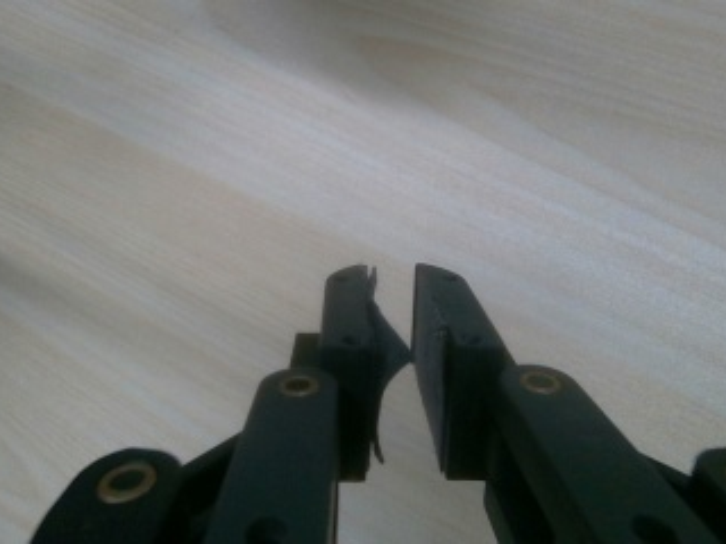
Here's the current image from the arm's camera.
Tell me the distance between the surface at [572, 123] and the surface at [237, 44]. Roughly is fine.
Just about 12 cm.

Which is the closer of the two, the surface at [35, 168] or the surface at [409, 182]?
The closer one is the surface at [409, 182].

Would you say the surface at [216, 139] sits under 7 cm away from the camera?
no

Checking: how far is the surface at [572, 123] from my camera right now? Roughly is fine.
15 cm, roughly.

Measure how far the surface at [232, 137] and the surface at [35, 168] are from each other. Roughly is fine.
~8 cm

the surface at [155, 248] further than 40 cm from cam
no

